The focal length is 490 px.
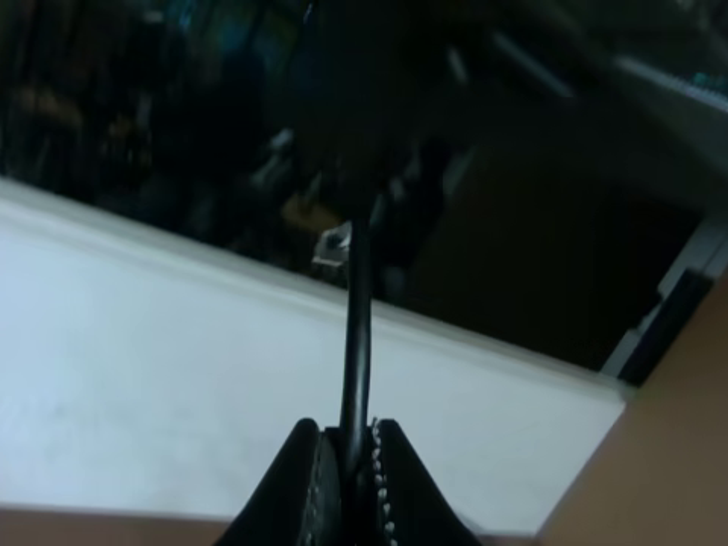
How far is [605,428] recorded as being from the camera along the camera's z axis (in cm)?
102.4

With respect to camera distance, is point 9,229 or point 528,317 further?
point 528,317

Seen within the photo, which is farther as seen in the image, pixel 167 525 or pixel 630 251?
pixel 630 251

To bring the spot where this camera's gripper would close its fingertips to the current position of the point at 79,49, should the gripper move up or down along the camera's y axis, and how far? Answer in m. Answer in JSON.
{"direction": "up", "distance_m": 0.362}

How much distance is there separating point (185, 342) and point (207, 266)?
98mm

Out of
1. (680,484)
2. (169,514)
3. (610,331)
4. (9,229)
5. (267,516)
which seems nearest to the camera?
(267,516)

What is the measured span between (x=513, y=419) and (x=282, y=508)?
2.971 ft

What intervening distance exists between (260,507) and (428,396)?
0.749 metres

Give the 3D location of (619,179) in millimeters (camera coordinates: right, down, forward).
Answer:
(551, -202, 1076)

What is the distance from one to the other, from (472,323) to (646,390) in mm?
361

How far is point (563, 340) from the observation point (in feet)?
3.526

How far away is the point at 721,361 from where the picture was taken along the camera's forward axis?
891 mm

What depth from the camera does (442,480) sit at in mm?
888

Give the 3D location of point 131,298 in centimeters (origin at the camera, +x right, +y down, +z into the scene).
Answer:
(-25.8, 2.8, 53.6)

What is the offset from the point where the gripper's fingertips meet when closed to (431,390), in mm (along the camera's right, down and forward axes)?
(110, 151, 685)

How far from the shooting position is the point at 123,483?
63.0 cm

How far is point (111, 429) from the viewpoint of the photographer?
593 millimetres

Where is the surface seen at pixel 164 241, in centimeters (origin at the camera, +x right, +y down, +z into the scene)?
(-22.7, -3.5, 55.3)

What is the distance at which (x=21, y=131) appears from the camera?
2.249ft

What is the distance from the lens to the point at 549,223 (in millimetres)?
1092

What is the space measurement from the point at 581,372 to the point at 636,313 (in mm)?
195

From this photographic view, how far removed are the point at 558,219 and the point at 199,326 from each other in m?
0.822

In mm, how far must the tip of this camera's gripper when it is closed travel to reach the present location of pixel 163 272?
497

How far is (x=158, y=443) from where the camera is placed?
627 mm

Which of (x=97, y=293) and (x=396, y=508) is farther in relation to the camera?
(x=97, y=293)

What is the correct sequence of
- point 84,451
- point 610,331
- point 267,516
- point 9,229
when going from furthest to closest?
point 610,331 → point 84,451 → point 9,229 → point 267,516

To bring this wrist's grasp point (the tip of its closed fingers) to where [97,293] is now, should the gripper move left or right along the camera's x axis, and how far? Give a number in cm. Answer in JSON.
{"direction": "left", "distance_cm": 28.3}
